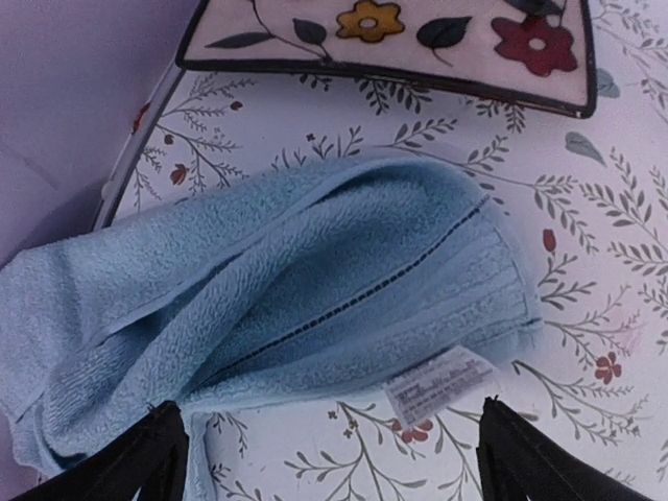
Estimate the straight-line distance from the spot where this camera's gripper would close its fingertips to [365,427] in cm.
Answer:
5.3

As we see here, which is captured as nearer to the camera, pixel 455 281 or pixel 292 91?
pixel 455 281

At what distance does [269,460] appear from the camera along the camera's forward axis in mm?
145

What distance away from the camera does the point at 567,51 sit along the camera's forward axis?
121mm

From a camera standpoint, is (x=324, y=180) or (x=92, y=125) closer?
(x=324, y=180)

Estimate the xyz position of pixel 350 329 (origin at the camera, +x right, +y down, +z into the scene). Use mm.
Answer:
(7, 33, 136)

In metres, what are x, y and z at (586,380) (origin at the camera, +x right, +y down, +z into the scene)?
(0.109, 0.058, 0.118)

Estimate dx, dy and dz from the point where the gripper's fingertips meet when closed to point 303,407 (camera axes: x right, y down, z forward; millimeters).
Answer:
(-12, 19, 51)

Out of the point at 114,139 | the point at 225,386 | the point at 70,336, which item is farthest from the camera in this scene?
the point at 114,139

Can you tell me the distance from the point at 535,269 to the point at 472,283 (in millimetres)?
33

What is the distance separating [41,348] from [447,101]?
0.811 feet

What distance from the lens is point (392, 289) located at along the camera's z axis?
0.136m

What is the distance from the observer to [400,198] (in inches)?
5.31

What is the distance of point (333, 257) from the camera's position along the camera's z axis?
0.140 m

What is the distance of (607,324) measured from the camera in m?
0.118

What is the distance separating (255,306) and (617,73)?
0.699ft

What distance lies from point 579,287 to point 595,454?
79 mm

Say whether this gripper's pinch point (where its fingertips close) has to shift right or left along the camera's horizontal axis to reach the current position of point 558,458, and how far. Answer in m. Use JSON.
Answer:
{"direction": "right", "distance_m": 0.050}

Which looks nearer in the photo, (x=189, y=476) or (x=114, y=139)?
(x=189, y=476)

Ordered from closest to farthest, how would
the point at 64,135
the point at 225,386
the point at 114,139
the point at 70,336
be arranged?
1. the point at 225,386
2. the point at 70,336
3. the point at 64,135
4. the point at 114,139

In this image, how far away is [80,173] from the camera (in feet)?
0.724

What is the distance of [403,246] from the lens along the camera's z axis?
13.9 centimetres

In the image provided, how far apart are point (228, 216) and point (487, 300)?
112mm

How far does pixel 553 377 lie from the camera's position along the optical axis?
12.2 centimetres

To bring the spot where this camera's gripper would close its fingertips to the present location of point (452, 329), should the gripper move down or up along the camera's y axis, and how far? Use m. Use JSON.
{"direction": "up", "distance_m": 0.021}

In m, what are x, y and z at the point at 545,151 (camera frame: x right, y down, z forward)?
(0.095, -0.041, 0.134)

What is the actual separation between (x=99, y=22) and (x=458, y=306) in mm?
275
